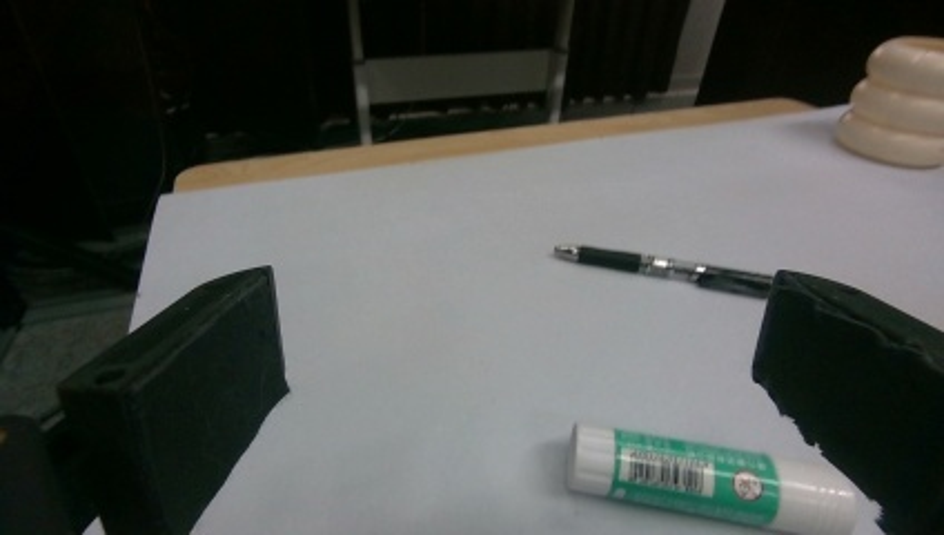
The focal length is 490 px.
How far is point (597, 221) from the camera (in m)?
0.358
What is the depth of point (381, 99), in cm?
174.5
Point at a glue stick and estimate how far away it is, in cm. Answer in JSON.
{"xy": [709, 475], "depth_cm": 17.2}
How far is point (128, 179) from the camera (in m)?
1.251
